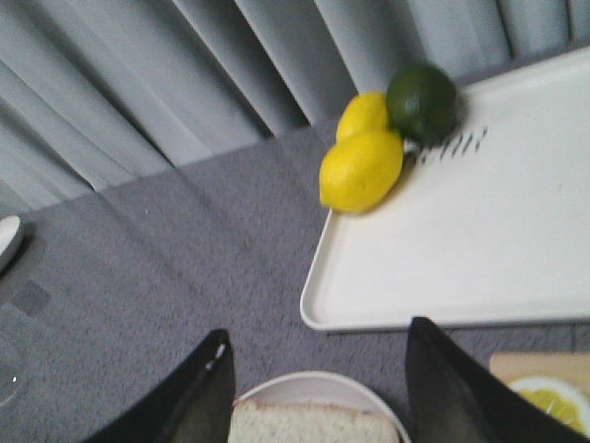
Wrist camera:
How much does the wrist need to advance for the fingertips to be even with the round white plate seen at (302, 387)? Use mm.
around 177 mm

Check the distance from my fingertips to the top bread slice. Use mm.
around 198 mm

side-to-side offset of the white tray seen at (505, 230) from fingertips
Use mm.
right by 139 mm

What forward distance along the gripper's pointing direction separates the fingertips from the white tray seen at (505, 230)? Use mm.
around 246 mm

